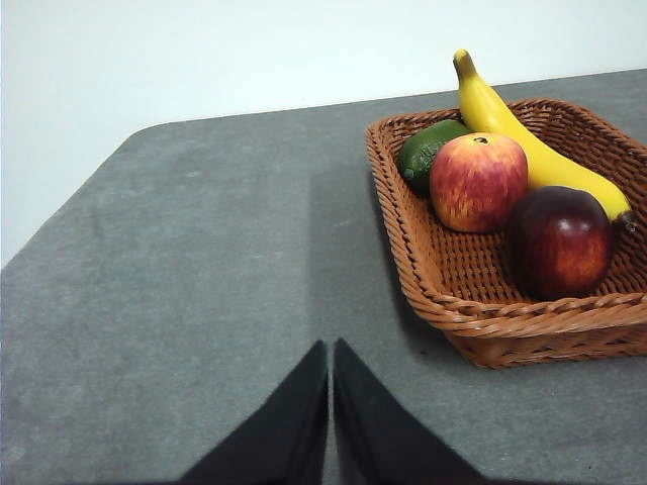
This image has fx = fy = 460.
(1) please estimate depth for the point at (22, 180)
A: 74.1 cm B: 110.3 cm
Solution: A
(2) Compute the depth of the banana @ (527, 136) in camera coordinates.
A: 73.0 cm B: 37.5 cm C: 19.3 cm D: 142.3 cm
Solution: B
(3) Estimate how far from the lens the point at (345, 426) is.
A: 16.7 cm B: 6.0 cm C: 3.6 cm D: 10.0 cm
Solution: D
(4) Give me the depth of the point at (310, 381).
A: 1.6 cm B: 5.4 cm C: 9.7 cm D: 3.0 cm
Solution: C
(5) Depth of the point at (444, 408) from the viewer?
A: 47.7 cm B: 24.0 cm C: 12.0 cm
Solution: B
